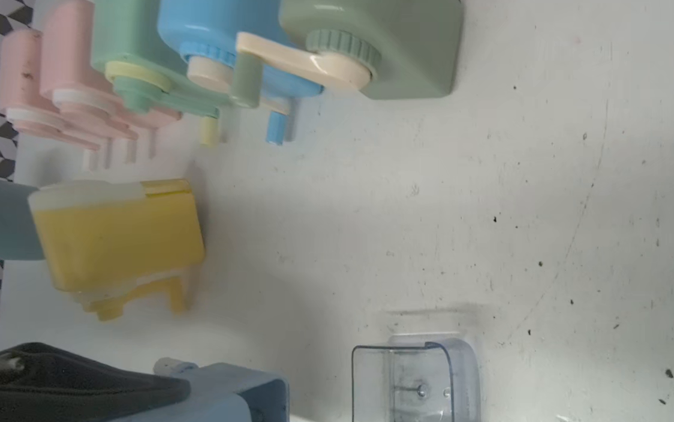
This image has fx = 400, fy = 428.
<question>distance camera pixel x=285, y=395
In centimetres, please.</question>
<answer>about 21.5 centimeters</answer>
<question>depth from camera for pixel x=364, y=227
In centimetres, please.</question>
<answer>about 23.9 centimeters</answer>
<question>farther from camera: pixel x=20, y=306 than pixel x=631, y=46?</question>
<answer>yes</answer>
<question>Which lies at a shorter distance from the camera: pixel x=655, y=32 or pixel x=207, y=324?</question>
<answer>pixel x=655, y=32</answer>
